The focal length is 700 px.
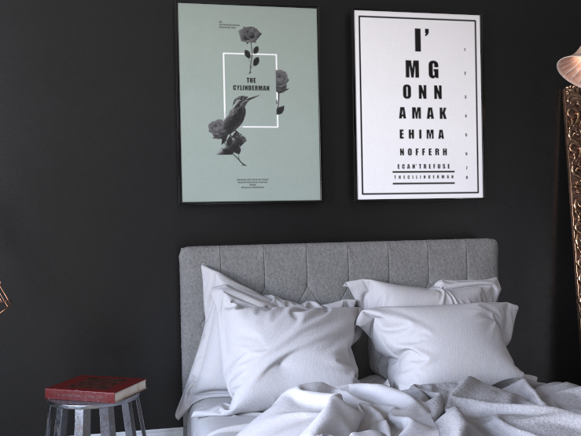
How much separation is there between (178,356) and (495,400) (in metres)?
1.71

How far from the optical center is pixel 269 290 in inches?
144

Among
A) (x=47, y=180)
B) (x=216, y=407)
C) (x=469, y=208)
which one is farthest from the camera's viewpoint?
(x=469, y=208)

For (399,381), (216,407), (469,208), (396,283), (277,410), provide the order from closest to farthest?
(277,410) < (216,407) < (399,381) < (396,283) < (469,208)

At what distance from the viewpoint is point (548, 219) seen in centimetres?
420

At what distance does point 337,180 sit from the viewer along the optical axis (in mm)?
3918

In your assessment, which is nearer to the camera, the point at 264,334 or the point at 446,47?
the point at 264,334

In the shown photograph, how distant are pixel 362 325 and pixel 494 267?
3.30ft

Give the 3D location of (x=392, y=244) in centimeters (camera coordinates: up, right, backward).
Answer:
(-14, 56, -383)

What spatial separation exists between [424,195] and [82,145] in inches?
74.6

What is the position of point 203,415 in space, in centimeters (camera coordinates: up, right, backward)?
(-86, -38, -301)

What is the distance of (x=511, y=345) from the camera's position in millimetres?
4143

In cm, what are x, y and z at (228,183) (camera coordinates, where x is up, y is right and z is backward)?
(18, -33, -373)

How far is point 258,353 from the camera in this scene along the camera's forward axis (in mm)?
3076

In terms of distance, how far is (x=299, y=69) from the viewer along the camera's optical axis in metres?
3.82

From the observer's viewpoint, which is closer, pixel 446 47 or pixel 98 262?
pixel 98 262

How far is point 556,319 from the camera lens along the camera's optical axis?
4211 mm

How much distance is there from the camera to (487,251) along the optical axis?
3942mm

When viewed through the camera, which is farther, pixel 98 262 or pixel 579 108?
pixel 579 108

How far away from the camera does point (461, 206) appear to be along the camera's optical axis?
4080 mm

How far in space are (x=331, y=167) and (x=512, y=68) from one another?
1.25 meters

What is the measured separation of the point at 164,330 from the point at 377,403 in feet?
4.77

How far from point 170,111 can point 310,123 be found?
756mm
